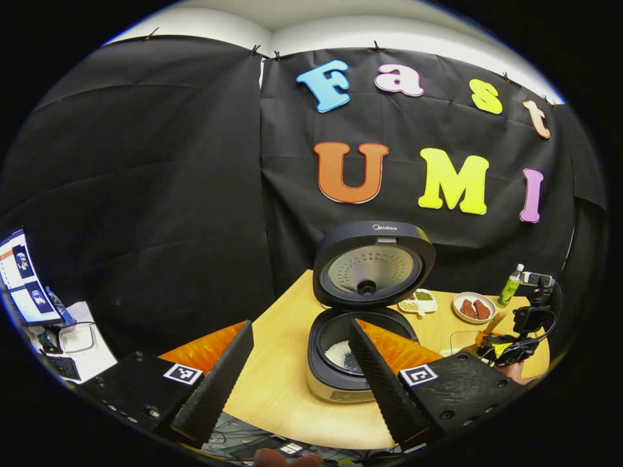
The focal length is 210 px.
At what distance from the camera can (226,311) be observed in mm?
855

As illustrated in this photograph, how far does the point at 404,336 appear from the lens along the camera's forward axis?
1.092 ft

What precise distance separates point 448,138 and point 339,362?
0.94 metres

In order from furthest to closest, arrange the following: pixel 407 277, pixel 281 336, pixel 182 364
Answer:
pixel 281 336 > pixel 407 277 > pixel 182 364

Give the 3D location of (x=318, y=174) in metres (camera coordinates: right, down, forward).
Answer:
(0.029, -0.287, 0.850)

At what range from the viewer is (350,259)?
33.6 centimetres

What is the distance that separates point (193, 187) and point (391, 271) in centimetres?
71.1

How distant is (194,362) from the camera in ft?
0.24

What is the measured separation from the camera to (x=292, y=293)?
0.69m

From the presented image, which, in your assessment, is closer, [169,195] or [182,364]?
[182,364]

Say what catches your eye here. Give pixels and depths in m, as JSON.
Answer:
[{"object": "rice cooker", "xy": [337, 331], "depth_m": 0.399}]

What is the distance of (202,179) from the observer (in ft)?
2.24

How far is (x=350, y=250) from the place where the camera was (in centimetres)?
31.0

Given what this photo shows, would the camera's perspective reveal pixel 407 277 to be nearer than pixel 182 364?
No

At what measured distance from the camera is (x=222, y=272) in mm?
822

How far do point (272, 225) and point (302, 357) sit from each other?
70.3 centimetres

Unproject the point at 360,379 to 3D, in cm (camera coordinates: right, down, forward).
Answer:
(7.9, 26.2, 24.6)

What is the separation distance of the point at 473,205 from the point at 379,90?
2.238ft
